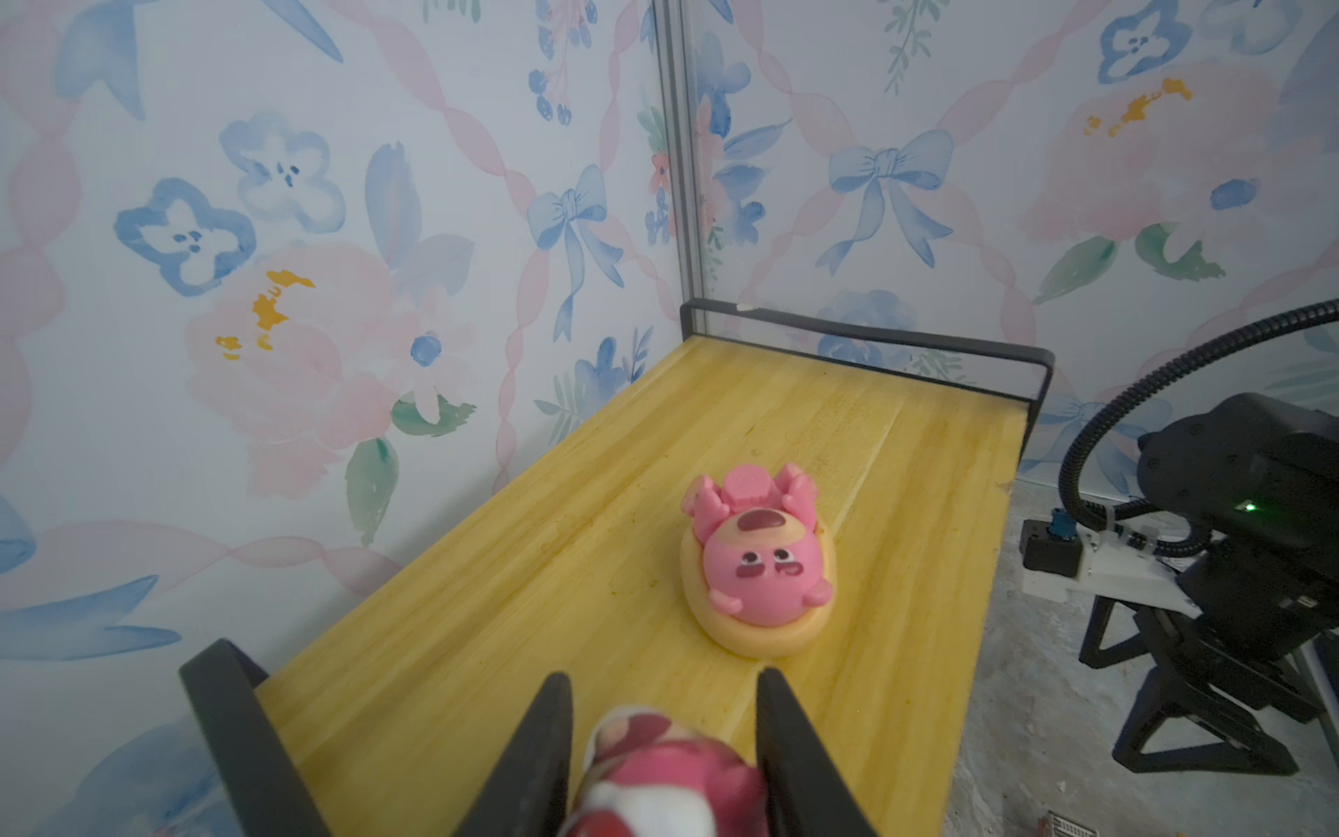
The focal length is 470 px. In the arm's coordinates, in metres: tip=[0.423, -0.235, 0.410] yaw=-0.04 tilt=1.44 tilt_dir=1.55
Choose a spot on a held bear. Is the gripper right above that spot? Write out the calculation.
Held bear: pixel (663, 779)
Going straight down, the gripper lands at: (687, 808)
Error right in the image: about 0.006 m (measured in the arm's xy plane; from this camera angle, the point appears left of the landing spot)
Error up in the image: about -0.023 m (measured in the arm's xy plane; from this camera angle, the point appears above the landing spot)
Image right, in the arm's axes = (cos(yaw), sin(yaw)) = (cos(-0.04), sin(-0.04)) = (0.999, -0.040)
Image up, in the arm's axes = (-sin(yaw), cos(yaw)) = (0.040, 0.999)
Move = error right * image right + error up * image up = 0.006 * (0.999, -0.040) + (-0.023) * (0.040, 0.999) = (0.005, -0.023) m
New position = tip + move = (0.423, -0.235) + (0.005, -0.023) = (0.428, -0.258) m
Distance to move = sqrt(0.005^2 + (-0.023)^2) = 0.024 m
Lined up (within 0.02 m)? 0.024 >= 0.02, so no
